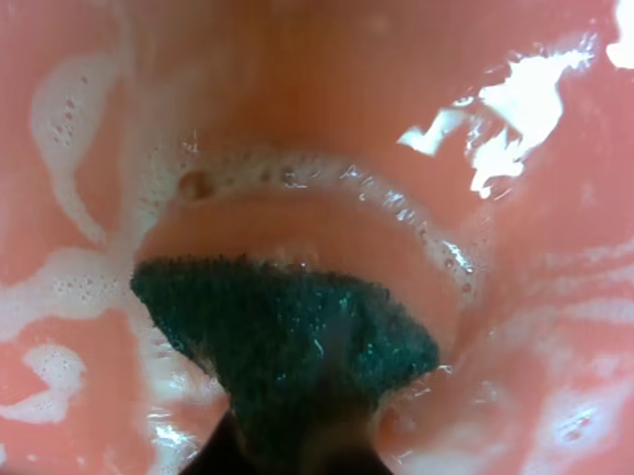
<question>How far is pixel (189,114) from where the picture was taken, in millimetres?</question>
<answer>That's 75 mm.</answer>
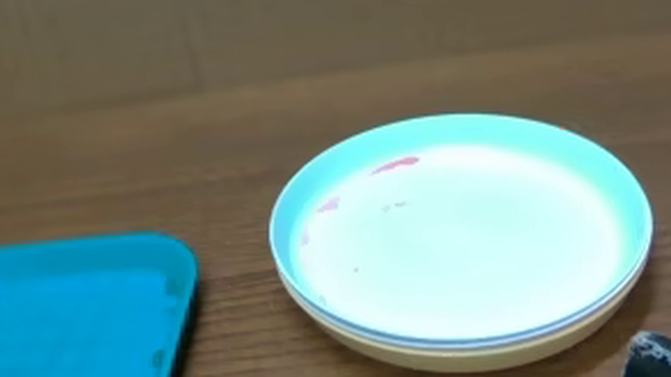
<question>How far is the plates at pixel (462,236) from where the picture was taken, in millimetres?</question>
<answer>That's 402 mm.</answer>
